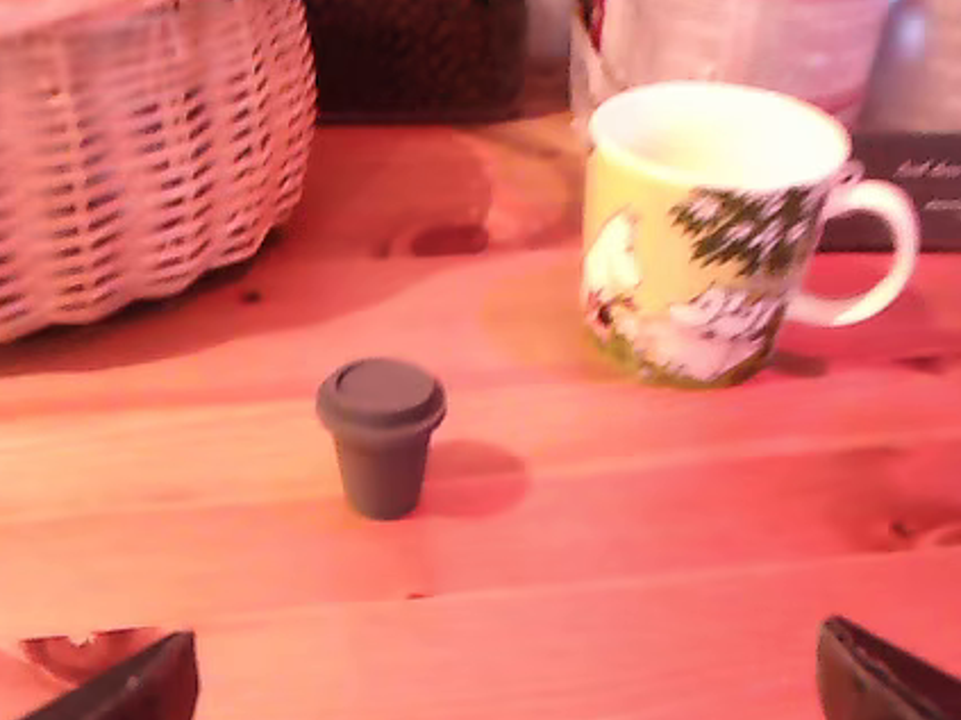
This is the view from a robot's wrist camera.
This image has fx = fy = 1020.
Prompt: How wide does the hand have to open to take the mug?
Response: 10.6 centimetres

